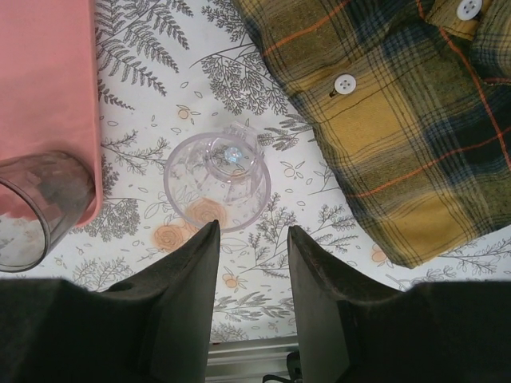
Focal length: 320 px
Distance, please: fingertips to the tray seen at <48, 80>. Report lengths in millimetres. 204 millimetres.
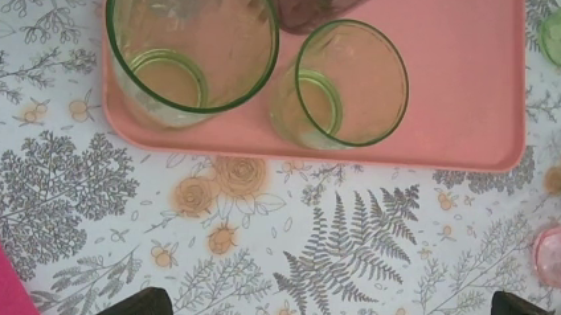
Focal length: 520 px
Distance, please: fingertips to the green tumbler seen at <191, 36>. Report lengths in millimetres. 266 millimetres.
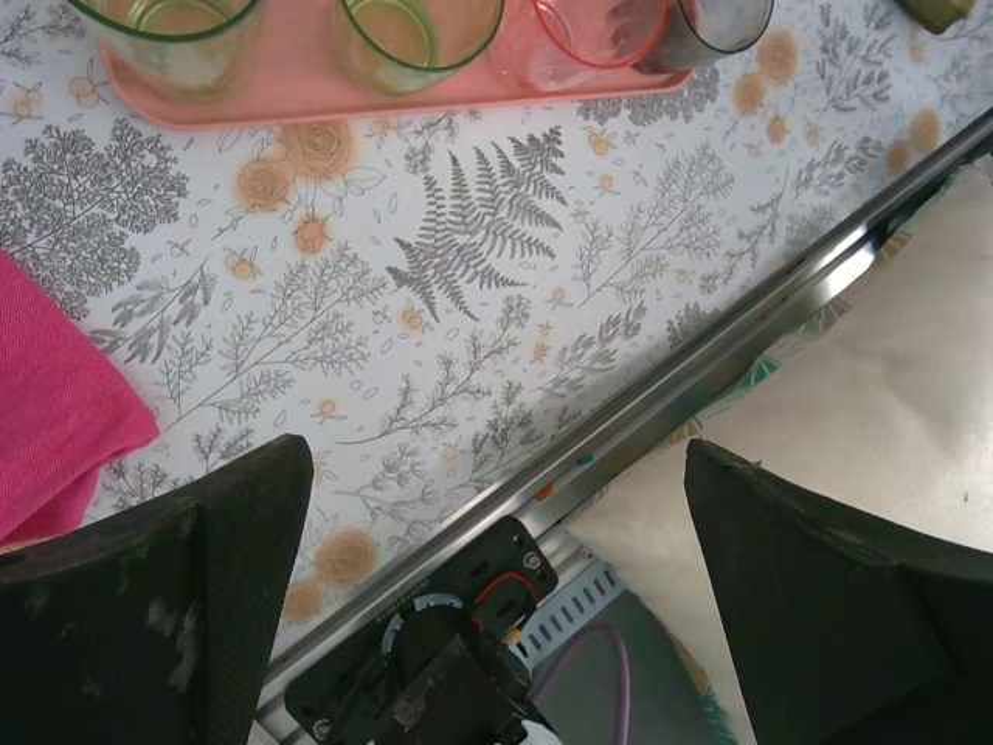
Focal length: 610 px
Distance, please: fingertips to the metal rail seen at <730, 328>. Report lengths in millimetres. 397 millimetres.
